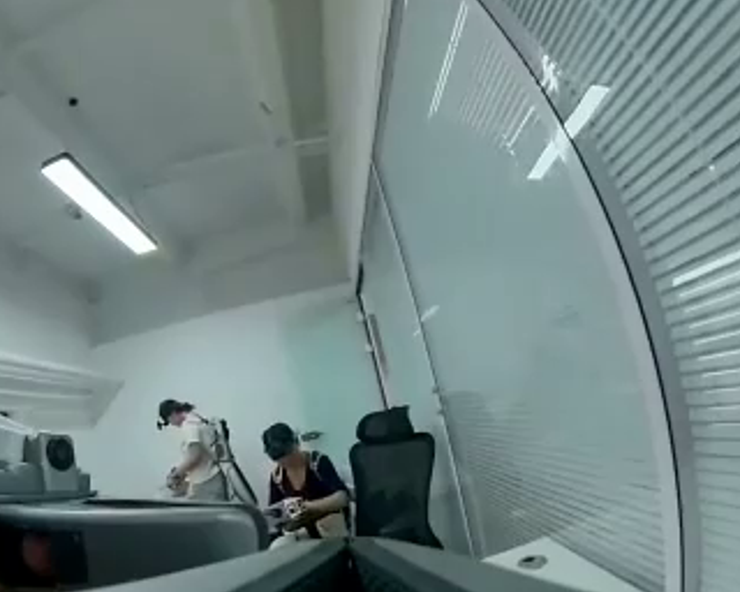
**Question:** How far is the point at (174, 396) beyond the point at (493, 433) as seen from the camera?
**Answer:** Around 2.11 m deeper.

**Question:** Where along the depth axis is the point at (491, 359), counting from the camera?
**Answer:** 0.92 m from the camera.

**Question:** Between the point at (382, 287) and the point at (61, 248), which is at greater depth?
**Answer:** The point at (61, 248), by depth.

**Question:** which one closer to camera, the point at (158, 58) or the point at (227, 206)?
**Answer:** The point at (158, 58) is the nearer one.

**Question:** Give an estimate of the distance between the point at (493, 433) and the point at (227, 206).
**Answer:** I'd say 3.23 m.

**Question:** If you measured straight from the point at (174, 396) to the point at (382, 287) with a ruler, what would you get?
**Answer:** Estimated: 2.43 m.

